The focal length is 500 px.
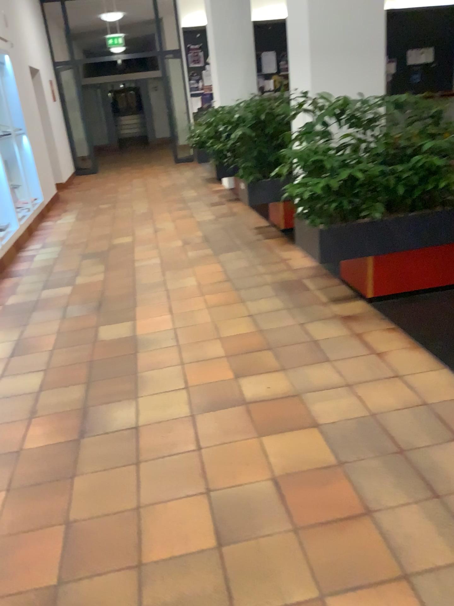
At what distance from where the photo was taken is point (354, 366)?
2506mm

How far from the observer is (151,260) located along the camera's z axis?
180 inches

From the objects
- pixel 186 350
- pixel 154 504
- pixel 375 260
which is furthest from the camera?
pixel 375 260

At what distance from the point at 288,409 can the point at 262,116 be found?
10.8 ft

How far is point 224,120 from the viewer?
4793 millimetres

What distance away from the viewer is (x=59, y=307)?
3.74m

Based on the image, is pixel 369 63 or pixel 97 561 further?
pixel 369 63

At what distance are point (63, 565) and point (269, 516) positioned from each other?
68cm

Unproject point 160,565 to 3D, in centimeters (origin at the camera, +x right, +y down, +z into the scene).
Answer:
(-20, 83, 155)

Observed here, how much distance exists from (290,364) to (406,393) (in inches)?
23.2

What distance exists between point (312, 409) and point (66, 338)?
68.4 inches

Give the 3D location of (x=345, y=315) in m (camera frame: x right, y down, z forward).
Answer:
(0.73, 0.11, 3.08)

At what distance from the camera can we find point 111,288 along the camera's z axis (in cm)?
399

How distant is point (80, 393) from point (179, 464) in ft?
2.72

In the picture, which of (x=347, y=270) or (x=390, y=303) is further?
(x=347, y=270)

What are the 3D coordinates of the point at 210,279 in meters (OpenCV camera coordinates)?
(-0.12, -0.13, 3.93)

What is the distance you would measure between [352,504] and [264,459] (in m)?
0.38

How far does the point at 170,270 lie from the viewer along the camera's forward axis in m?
4.25

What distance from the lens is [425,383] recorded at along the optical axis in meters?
2.29

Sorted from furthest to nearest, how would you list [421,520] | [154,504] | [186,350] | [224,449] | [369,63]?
[369,63]
[186,350]
[224,449]
[154,504]
[421,520]

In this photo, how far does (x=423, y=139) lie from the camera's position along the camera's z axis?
2.92 meters

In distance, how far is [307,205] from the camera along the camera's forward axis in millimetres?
3076

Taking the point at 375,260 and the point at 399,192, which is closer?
the point at 399,192
